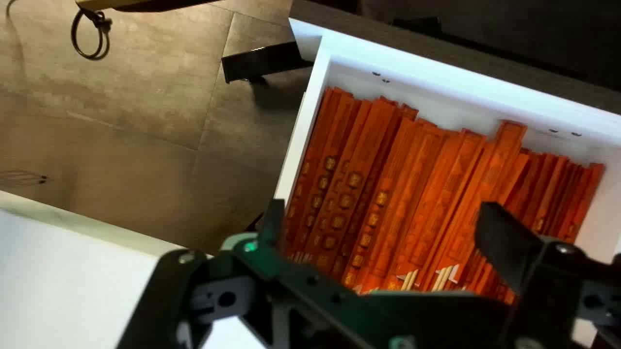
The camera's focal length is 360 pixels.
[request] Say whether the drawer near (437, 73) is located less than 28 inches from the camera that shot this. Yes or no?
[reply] yes
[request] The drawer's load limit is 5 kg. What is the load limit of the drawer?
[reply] 5 kg
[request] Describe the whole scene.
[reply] A dark gripper is held above an open white drawer filled with long, thin red-orange packets, some with pale sticks showing at the ends. To the left is a tiled floor with a few dark objects above or on it, and a white surface fills the lower left corner.
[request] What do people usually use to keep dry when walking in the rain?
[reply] An umbrella or raincoat
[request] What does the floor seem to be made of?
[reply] The floor seems to be made of grey-brown tiles.
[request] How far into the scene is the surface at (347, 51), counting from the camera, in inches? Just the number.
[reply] 14.1
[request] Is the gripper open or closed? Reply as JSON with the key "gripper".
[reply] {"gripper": "open"}
